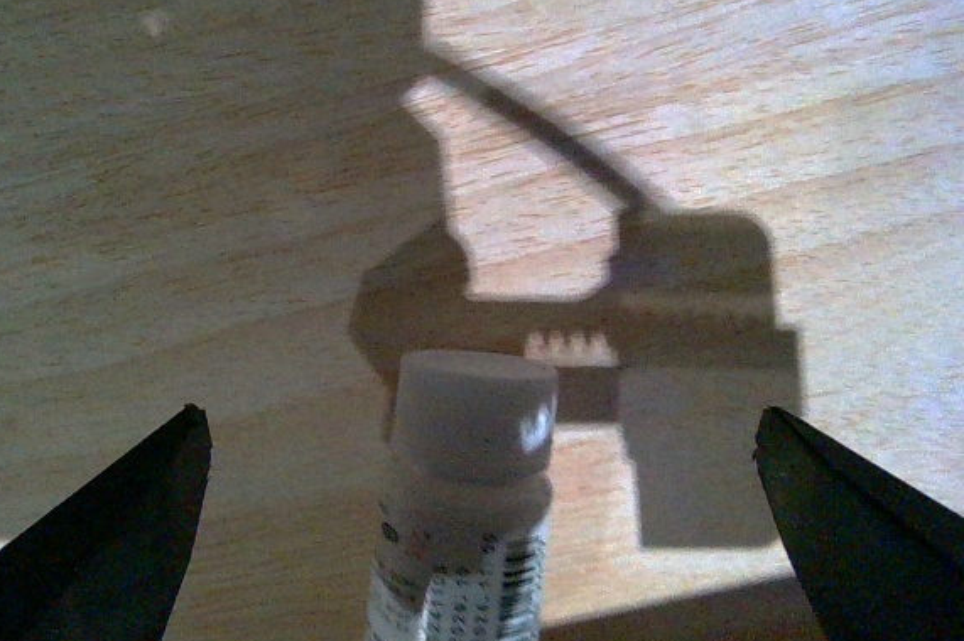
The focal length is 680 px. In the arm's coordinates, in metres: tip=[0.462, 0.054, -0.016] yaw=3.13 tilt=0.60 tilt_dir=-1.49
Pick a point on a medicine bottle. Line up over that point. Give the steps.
Medicine bottle: pixel (465, 538)
Going straight down, the gripper lands at: (476, 433)
Error right in the image ≈ -0.002 m
Error up in the image ≈ -0.016 m
Image right, in the arm's axes = (cos(yaw), sin(yaw)) = (cos(3.13), sin(3.13)) = (-1.000, 0.012)
Image up, in the arm's axes = (-sin(yaw), cos(yaw)) = (-0.012, -1.000)
Move = error right · image right + error up · image up = -0.002 · (-1.000, 0.012) + (-0.016) · (-0.012, -1.000) = (0.002, 0.016) m
Target = tip + move = (0.462, 0.054) + (0.002, 0.016) = (0.464, 0.070) m
Length of the move = √(0.002² + 0.016²) = 0.016 m
Already lined up (within 0.02 m)? 0.016 < 0.02, so yes
